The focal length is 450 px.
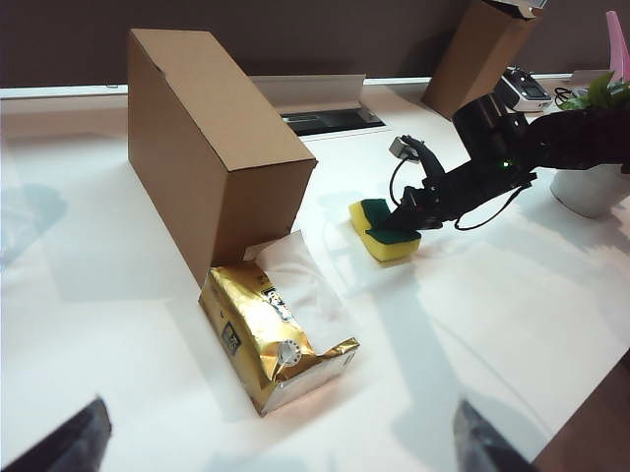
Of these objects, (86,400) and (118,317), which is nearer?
(86,400)

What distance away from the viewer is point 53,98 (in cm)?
62.2

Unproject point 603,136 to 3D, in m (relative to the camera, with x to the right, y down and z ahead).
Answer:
(0.271, -0.098, 0.434)

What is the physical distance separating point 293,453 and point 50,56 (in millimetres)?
559

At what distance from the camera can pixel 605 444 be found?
160.6 centimetres

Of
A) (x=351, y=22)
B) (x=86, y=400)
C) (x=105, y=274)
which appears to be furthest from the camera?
(x=351, y=22)

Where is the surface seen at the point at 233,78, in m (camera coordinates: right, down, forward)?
(-0.093, -0.164, 0.463)

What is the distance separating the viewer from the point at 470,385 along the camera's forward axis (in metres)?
0.51

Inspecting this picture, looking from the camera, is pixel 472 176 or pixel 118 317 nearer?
pixel 118 317

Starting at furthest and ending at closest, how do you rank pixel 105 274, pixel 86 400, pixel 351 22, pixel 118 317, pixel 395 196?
pixel 351 22
pixel 395 196
pixel 105 274
pixel 118 317
pixel 86 400

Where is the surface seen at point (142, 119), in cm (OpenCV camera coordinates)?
(-20.0, -13.0, 49.6)

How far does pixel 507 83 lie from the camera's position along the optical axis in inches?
48.15

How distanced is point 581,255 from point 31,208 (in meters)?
0.83

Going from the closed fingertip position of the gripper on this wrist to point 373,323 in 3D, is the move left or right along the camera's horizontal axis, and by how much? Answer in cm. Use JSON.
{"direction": "right", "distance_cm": 6.8}

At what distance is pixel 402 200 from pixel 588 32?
1299 mm

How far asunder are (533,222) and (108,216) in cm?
70.1

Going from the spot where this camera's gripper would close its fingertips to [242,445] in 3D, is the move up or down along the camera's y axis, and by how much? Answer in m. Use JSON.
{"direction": "down", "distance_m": 0.141}

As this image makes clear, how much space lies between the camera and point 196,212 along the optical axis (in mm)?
434

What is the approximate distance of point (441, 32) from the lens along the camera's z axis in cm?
100.3

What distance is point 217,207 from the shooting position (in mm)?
391

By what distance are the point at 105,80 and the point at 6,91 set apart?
0.12m

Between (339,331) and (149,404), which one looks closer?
(149,404)

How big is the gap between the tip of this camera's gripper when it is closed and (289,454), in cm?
33.4

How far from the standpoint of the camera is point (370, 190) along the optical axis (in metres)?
0.72

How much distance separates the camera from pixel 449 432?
0.46 metres

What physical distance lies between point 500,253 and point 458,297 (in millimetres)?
159

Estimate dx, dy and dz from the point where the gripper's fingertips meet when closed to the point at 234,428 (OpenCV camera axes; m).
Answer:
(-0.068, 0.129, 0.297)
